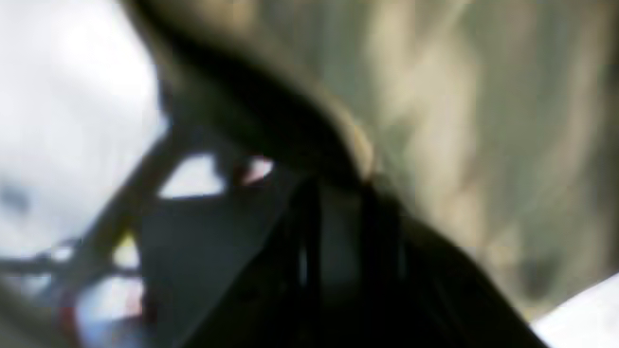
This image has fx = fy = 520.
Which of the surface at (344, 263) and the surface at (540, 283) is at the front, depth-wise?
surface at (344, 263)
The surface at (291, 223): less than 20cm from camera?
yes
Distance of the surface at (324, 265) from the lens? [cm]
9.3
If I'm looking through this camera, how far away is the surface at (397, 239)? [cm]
8.9
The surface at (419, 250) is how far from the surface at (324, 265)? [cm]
1.8
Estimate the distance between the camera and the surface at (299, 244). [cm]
9.2
